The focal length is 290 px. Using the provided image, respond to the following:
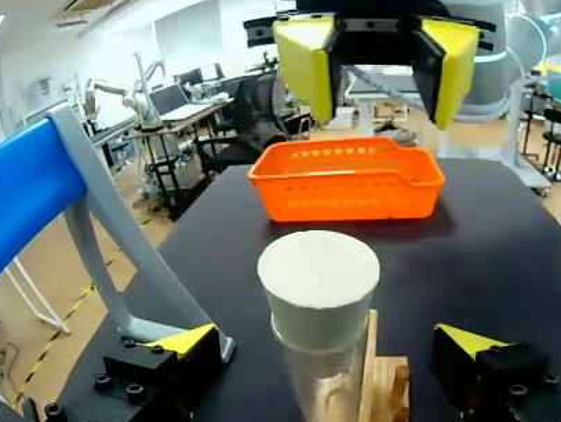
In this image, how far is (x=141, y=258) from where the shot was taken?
214mm

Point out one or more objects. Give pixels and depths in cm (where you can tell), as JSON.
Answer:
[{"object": "off-white tapered stopper", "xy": [320, 277]}, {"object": "orange plastic basket", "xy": [348, 179], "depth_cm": 39.5}, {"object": "clear glass test tube", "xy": [320, 407]}]

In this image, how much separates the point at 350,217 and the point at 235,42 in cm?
547.0

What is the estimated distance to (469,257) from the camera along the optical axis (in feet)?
1.058

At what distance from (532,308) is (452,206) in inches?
9.19

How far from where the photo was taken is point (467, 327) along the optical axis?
0.238 metres

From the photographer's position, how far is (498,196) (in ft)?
1.386

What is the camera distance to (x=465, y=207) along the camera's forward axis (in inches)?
16.33

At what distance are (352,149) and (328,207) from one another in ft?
0.465

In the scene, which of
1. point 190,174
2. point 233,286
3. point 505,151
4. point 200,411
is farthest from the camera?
point 190,174

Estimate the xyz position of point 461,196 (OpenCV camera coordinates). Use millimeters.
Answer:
(316, -28, 446)

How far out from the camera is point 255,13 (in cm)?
440.8

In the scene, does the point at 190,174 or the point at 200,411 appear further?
the point at 190,174

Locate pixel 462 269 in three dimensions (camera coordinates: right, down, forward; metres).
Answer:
(0.224, 0.073, 0.308)

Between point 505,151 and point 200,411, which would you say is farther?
point 505,151

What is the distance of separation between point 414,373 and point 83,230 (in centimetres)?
33.3

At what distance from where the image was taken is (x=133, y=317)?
32.3cm

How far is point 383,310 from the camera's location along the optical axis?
289 mm
